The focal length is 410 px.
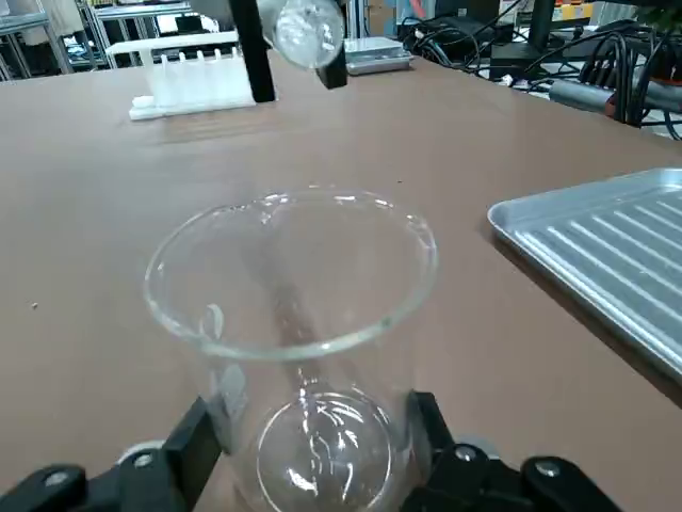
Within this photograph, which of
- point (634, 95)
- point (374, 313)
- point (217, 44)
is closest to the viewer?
point (374, 313)

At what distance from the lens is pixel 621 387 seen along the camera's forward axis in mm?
185

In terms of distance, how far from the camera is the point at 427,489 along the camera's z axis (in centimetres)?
8.2

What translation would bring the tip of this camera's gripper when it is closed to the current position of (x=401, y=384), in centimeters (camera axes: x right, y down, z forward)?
(3.5, 0.3, 3.3)

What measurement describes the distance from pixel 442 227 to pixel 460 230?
1.4cm

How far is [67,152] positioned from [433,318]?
52.0cm

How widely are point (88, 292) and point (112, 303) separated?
0.03 m

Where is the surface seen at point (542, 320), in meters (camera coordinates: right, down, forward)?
(0.108, 0.034, 0.222)

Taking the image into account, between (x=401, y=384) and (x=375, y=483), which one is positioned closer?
(x=375, y=483)

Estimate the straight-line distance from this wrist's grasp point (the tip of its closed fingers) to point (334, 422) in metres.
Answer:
0.02

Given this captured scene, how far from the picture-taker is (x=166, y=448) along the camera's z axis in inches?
4.28

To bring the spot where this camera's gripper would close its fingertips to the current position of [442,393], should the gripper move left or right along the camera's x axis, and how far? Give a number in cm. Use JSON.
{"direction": "right", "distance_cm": 5.4}

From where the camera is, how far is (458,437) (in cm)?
16.9

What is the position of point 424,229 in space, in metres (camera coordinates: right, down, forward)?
(0.058, -0.020, 0.294)

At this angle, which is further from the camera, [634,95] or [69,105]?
[69,105]

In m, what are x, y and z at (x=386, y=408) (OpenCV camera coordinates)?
(0.019, 0.064, 0.177)

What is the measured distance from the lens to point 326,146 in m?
0.47

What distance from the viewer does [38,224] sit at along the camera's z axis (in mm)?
356

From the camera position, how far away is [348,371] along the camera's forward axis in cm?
18.5

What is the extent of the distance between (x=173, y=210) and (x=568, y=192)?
1.066 feet

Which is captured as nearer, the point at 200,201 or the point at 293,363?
the point at 293,363

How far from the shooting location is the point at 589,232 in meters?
0.29

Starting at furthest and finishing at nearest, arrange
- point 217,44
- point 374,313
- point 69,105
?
point 69,105, point 217,44, point 374,313

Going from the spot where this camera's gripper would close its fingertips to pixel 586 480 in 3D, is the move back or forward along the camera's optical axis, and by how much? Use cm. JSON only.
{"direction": "back", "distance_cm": 6.4}

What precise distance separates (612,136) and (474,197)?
0.22 meters

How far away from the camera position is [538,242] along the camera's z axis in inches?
11.07

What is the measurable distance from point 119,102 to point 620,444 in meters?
0.84
